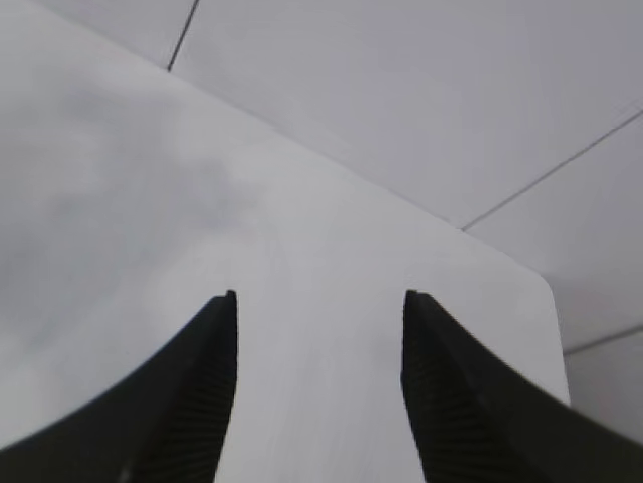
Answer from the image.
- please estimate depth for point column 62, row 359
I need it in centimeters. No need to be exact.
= 34
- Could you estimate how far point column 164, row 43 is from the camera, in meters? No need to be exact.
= 0.50
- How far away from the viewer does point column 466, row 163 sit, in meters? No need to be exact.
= 0.54
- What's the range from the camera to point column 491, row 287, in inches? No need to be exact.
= 24
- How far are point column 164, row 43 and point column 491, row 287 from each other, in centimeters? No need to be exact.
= 46
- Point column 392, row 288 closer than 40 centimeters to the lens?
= No
